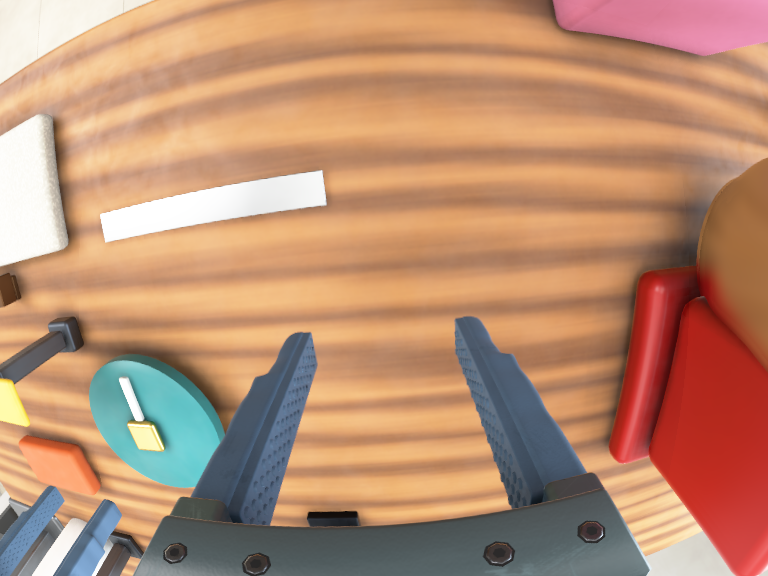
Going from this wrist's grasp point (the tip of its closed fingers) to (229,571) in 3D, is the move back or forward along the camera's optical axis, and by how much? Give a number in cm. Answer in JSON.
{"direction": "back", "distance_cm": 12.1}

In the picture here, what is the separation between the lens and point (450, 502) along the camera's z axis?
0.394m

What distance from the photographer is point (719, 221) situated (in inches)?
8.76

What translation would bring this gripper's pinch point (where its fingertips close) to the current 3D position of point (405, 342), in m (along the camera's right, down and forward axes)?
(0.018, 0.023, 0.165)

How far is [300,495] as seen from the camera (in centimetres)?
39.0

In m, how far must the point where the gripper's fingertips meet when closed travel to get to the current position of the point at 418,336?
0.167

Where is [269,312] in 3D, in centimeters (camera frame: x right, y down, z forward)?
(-9.8, 2.1, 32.3)

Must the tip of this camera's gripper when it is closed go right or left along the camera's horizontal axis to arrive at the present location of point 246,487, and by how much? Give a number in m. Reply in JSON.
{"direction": "left", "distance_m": 0.032}

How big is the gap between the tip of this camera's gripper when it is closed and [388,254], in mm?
151

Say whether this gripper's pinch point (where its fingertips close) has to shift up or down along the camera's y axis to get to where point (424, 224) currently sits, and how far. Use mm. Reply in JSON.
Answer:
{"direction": "up", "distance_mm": 73}

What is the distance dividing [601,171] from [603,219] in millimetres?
42

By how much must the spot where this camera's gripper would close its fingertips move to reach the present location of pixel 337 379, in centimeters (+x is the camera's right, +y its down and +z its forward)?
(-4.2, 5.9, 17.6)

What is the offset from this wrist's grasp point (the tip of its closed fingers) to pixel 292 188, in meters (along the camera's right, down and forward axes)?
(-0.071, -0.101, 0.123)

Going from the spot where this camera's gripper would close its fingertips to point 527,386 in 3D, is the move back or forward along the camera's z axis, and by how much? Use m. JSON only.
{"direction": "back", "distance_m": 0.061}

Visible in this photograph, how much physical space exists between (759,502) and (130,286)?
0.558 metres

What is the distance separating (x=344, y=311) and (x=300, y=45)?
22.1 centimetres

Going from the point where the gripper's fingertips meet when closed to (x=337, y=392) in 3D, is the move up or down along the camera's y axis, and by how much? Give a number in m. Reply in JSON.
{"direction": "down", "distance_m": 0.072}

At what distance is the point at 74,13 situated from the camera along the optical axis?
2.999 ft

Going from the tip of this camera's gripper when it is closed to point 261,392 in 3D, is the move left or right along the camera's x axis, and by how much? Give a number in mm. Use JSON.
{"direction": "left", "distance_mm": 40}

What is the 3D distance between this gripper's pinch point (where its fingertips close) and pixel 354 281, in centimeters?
15.3
